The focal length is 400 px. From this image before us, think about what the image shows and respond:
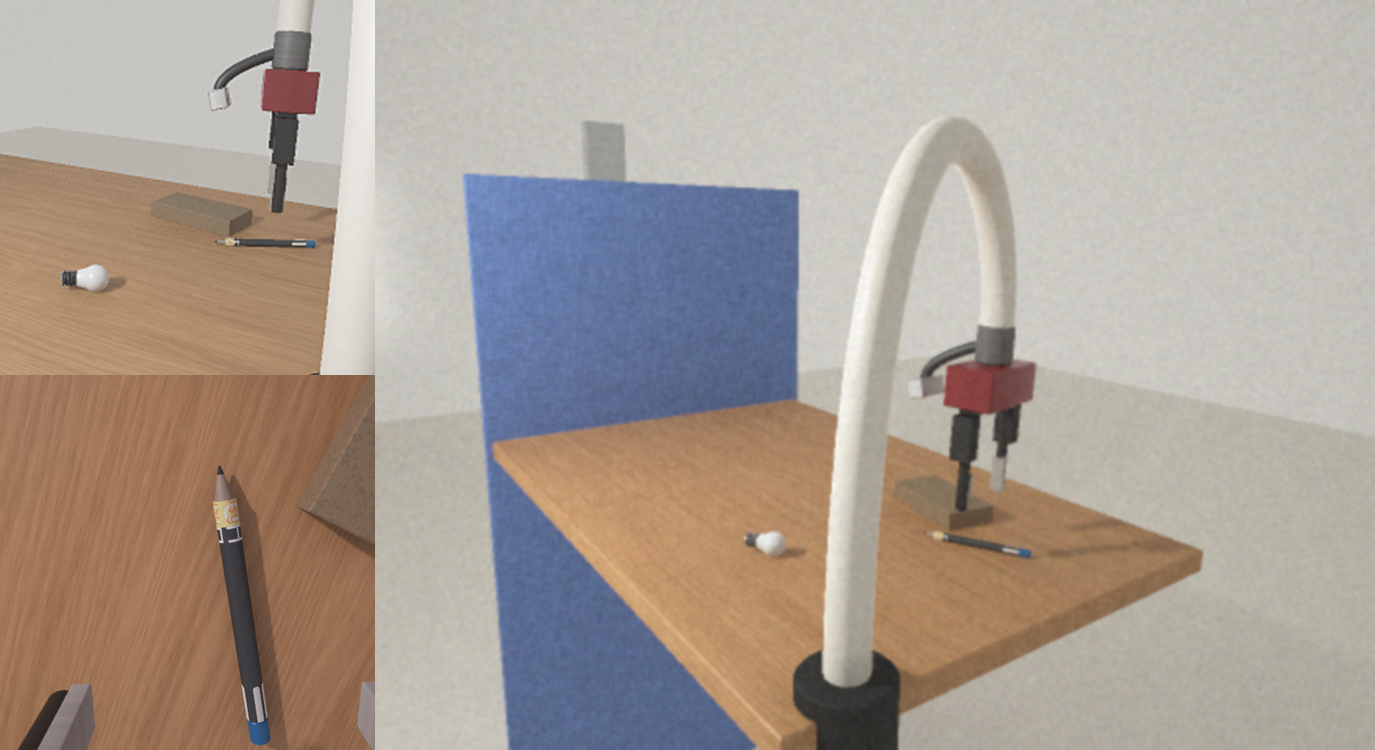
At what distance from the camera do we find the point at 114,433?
17.5 cm

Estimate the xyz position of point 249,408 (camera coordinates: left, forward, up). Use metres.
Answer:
(-0.026, 0.169, 0.065)

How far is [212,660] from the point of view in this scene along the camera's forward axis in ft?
0.647

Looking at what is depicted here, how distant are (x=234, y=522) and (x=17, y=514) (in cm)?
10.0

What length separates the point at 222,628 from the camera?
0.193 metres

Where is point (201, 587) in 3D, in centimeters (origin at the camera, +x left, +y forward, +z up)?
(-0.7, 18.9, -1.2)

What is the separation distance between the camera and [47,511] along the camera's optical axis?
0.605 feet

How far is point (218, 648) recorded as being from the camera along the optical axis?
19.5 cm

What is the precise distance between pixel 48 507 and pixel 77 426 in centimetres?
3.9

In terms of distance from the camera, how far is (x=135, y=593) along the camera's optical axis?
7.53 inches

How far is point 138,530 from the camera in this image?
18.4 centimetres

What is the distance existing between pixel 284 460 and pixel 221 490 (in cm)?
3.1

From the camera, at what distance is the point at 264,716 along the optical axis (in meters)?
0.193

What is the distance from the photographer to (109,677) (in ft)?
0.664

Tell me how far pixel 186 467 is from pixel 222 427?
0.075ft

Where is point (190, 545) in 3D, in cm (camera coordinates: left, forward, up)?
(-0.1, 18.4, 0.8)

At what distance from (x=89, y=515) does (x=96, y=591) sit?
36mm
